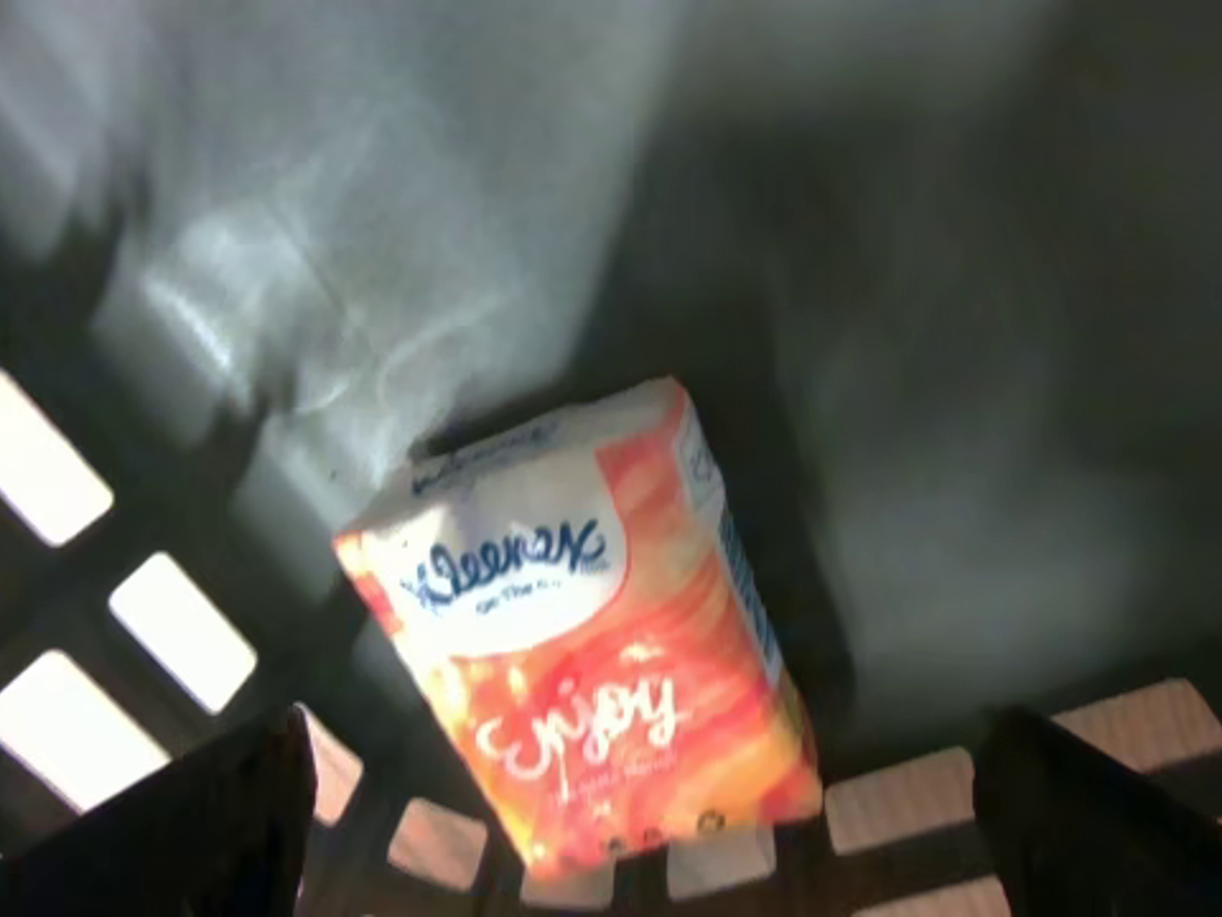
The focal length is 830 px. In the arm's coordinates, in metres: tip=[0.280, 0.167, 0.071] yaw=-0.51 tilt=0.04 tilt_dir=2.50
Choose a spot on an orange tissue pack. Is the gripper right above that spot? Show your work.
Orange tissue pack: pixel (546, 564)
Where the gripper would land: (638, 627)
Gap right in the picture ≈ -0.013 m
Gap up in the picture ≈ 0.010 m
Picture right, in the arm's axes = (cos(yaw), sin(yaw)) = (cos(-0.51), sin(-0.51)) = (0.873, -0.488)
Picture up, in the arm's axes = (-sin(yaw), cos(yaw)) = (0.488, 0.873)
Move = gap right * picture right + gap up * picture up = -0.013 * (0.873, -0.488) + 0.010 * (0.488, 0.873) = (-0.006, 0.015) m
New position = tip + move = (0.280, 0.167) + (-0.006, 0.015) = (0.274, 0.182) m
Distance to move = sqrt((-0.006)^2 + 0.015^2) = 0.016 m
Lined up (within 0.02 m)? 0.016 < 0.02, so yes
